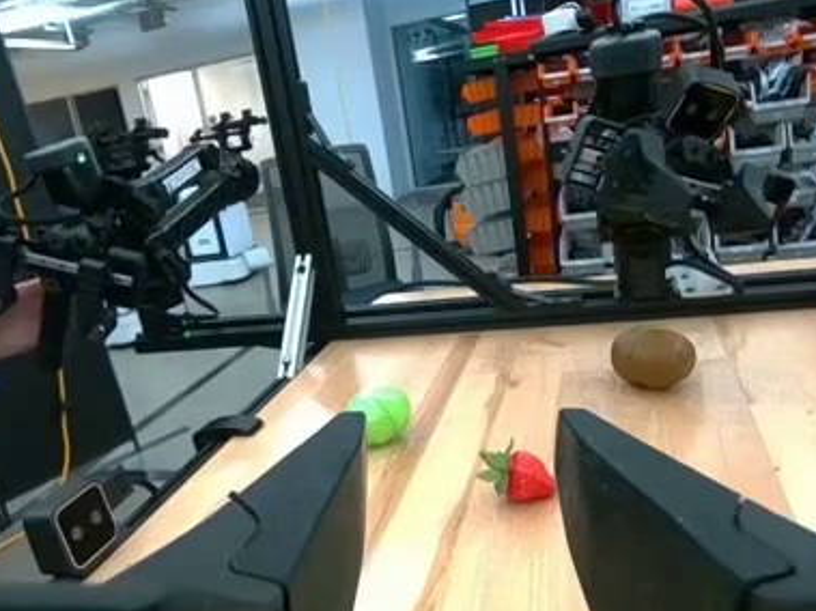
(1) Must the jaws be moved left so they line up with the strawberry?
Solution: no
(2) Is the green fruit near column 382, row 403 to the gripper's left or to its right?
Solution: left
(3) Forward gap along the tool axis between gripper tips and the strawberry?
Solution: 0.277 m
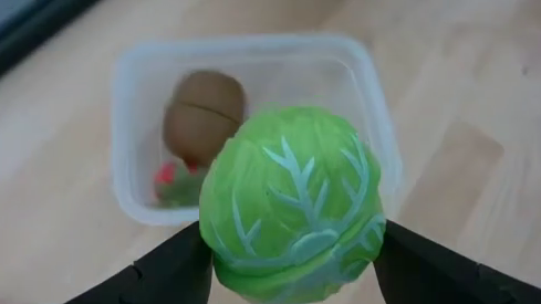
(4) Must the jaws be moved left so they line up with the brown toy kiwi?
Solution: yes
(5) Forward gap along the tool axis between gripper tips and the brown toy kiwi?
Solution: 0.131 m
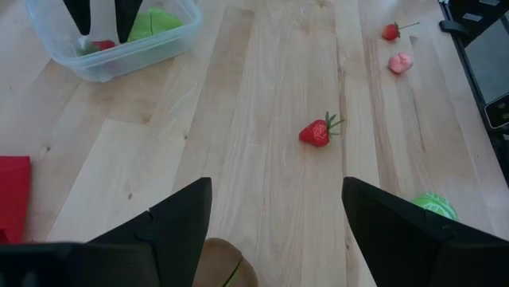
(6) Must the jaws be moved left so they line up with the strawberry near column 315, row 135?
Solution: no
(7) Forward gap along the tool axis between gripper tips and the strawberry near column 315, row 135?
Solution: 0.189 m
